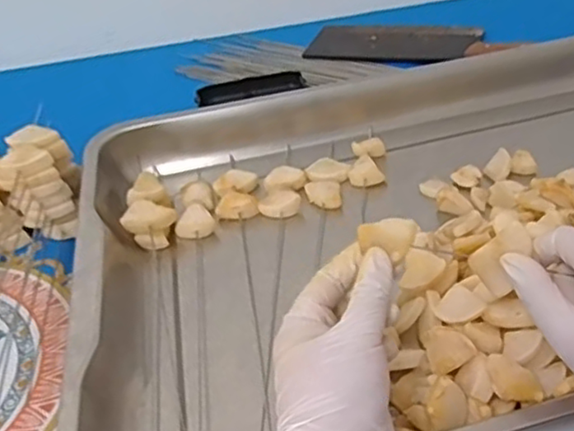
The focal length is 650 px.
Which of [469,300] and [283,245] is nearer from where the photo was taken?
[469,300]

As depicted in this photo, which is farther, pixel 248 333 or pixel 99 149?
pixel 99 149

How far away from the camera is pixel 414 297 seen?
0.46m

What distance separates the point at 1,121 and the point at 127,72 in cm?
14.2

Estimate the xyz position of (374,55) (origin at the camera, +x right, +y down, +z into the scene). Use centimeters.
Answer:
(10.5, -18.6, 76.2)

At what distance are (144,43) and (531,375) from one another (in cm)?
74.1

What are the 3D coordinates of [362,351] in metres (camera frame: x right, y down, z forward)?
(0.039, 0.069, 0.324)

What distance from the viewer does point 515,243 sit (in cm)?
34.7

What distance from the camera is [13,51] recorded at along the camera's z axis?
2.883 feet

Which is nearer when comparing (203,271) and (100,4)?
(203,271)

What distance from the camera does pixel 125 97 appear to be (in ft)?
2.59

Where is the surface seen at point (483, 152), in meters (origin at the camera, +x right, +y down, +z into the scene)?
(0.182, -0.059, 0.580)

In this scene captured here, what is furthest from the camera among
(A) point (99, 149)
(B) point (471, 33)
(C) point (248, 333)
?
(B) point (471, 33)

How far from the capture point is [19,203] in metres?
0.59

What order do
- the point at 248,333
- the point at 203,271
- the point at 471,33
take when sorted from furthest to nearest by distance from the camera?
the point at 471,33 → the point at 203,271 → the point at 248,333

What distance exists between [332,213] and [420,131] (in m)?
0.14

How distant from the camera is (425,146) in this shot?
2.017 ft

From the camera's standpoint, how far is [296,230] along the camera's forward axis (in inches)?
22.46

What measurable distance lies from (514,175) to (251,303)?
0.850 ft

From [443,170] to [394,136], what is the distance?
0.269 feet

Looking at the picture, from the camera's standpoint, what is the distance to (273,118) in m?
0.67

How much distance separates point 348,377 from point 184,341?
205mm

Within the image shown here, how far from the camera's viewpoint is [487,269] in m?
0.36
